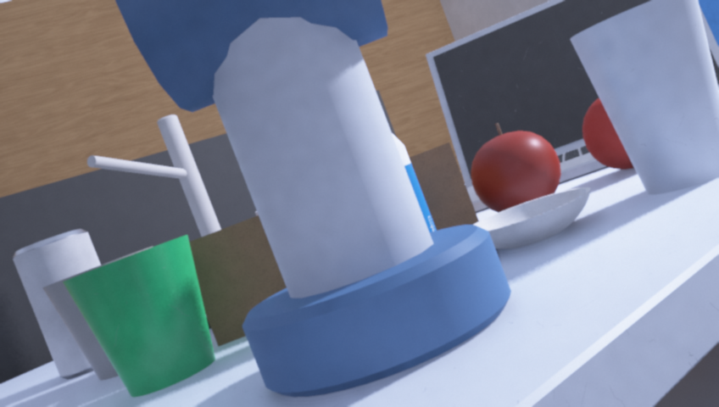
Please verify whether the lens is less than 8.8 inches from the bowl near [537, 224]. Answer in JSON.
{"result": false}
From where this photo was taken, how far away is the cup near [147, 315]? In inches, please. Answer in JSON.
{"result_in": 15.6}
Given the spot at pixel [543, 294] and the spot at pixel [106, 285], return the one closer to the camera. Answer in JSON.
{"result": "spot at pixel [543, 294]"}
How much distance separates the camera from the spot at pixel [101, 252]? In inches, please. Answer in JSON.
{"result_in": 37.9}
How far do you reckon the bowl near [537, 224] is from the cup near [147, 315]? In inches, please. Answer in JSON.
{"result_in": 9.0}
is the spot at pixel [103, 210] behind the spot at pixel [677, 245] depth-wise
Answer in JSON.
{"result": true}
is the spot at pixel [370, 318] behind the spot at pixel [692, 11] depth-wise
Answer in JSON.
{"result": false}
How far apart, point to point, are the spot at pixel [103, 210] and the spot at pixel [677, 245]? In inches, please. Answer in JSON.
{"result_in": 33.3}
